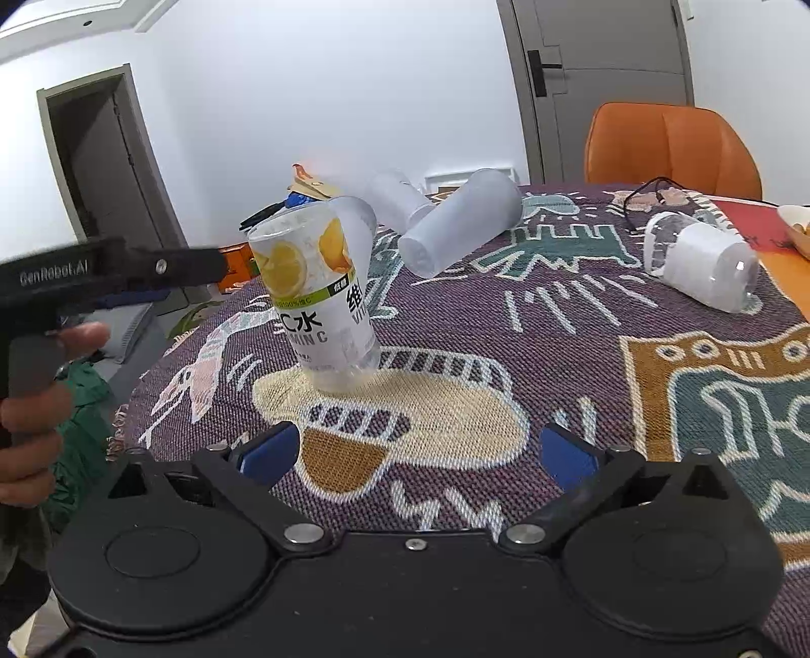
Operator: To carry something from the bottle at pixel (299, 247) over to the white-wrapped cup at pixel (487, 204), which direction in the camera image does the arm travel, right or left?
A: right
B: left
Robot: A
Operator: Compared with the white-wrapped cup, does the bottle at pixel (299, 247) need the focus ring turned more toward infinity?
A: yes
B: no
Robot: B
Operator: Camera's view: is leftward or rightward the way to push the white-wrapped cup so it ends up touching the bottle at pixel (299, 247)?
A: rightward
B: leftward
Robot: B
